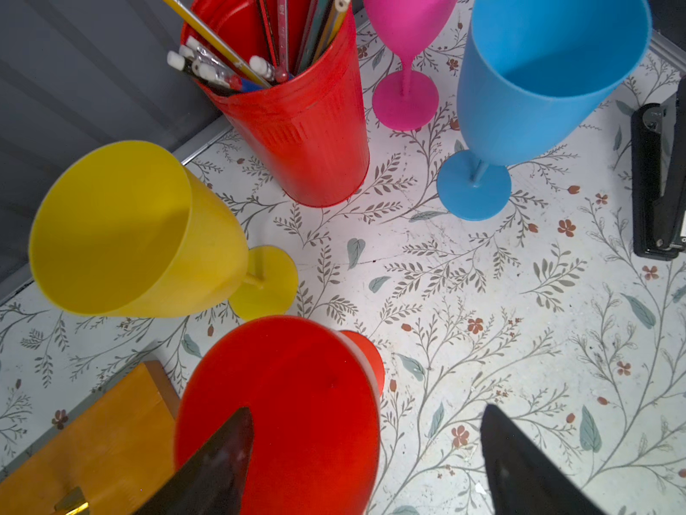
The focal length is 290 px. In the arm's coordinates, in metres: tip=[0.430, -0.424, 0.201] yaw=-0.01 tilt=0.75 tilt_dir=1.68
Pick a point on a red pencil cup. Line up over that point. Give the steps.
Red pencil cup: at (306, 120)
Going straight down, the gripper lands at: (369, 412)
Gap right in the image: about -0.043 m
Gap up in the image: about 0.156 m
Image right, in the arm's axes = (cos(yaw), sin(yaw)) = (cos(-0.01), sin(-0.01)) = (1.000, -0.010)
Image up, in the arm's axes = (-sin(yaw), cos(yaw)) = (0.010, 1.000)
Move = gap right * image right + gap up * image up = -0.043 * (1.000, -0.010) + 0.156 * (0.010, 1.000) = (-0.041, 0.156) m
Goal = tip + move = (0.430, -0.424) + (-0.041, 0.156) = (0.389, -0.268) m
Distance to move = sqrt((-0.041)^2 + 0.156^2) = 0.161 m
Lined up before the move (within 0.02 m)? 0.161 >= 0.02, so no
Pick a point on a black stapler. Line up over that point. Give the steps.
Black stapler: at (684, 164)
Going straight down, the gripper lands at: (369, 412)
Gap right in the image: about 0.256 m
Gap up in the image: about 0.159 m
Image right, in the arm's axes = (cos(yaw), sin(yaw)) = (cos(-0.01), sin(-0.01)) = (1.000, -0.010)
Image up, in the arm's axes = (-sin(yaw), cos(yaw)) = (0.010, 1.000)
Move = gap right * image right + gap up * image up = 0.256 * (1.000, -0.010) + 0.159 * (0.010, 1.000) = (0.258, 0.156) m
Goal = tip + move = (0.430, -0.424) + (0.258, 0.156) = (0.688, -0.268) m
Distance to move = sqrt(0.258^2 + 0.156^2) = 0.301 m
Lined up before the move (within 0.02 m)? 0.301 >= 0.02, so no
